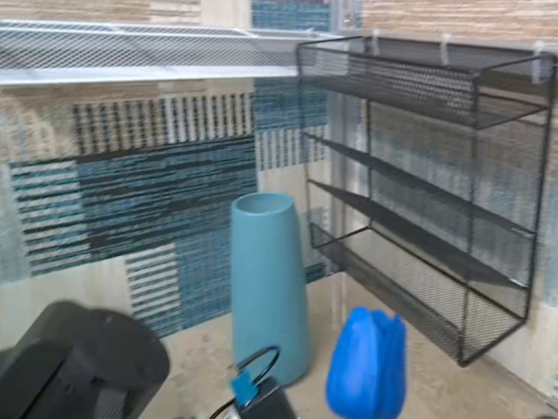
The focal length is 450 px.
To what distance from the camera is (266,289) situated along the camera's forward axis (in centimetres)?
53.9

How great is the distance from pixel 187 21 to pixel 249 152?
20.3 cm

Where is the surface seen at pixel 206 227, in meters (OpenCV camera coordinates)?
(-0.106, 0.025, 0.763)

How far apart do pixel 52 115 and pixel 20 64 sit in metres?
0.091

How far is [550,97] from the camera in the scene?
41.2 cm

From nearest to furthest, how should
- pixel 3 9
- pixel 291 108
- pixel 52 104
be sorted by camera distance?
1. pixel 3 9
2. pixel 52 104
3. pixel 291 108

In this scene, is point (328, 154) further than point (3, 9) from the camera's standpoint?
Yes

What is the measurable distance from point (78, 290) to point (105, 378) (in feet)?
1.627

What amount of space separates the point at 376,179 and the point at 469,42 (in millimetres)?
301

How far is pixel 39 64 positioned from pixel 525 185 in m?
0.573

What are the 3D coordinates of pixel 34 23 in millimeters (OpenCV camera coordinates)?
(-259, -193, 552)

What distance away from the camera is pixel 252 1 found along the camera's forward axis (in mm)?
688

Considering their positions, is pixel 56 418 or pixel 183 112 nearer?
pixel 56 418

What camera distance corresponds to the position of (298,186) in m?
0.821

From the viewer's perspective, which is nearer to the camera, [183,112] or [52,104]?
[52,104]

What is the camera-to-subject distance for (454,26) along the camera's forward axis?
557 millimetres

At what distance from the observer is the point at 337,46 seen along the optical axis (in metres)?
0.701

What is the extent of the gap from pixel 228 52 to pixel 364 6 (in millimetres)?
235

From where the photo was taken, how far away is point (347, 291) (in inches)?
30.57

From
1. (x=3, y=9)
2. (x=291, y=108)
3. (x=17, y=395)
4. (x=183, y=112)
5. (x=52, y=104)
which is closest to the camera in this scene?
(x=17, y=395)

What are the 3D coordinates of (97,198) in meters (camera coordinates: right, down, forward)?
(-0.236, -0.016, 0.677)

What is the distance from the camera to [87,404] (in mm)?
246

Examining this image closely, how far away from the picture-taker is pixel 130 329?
0.287 metres
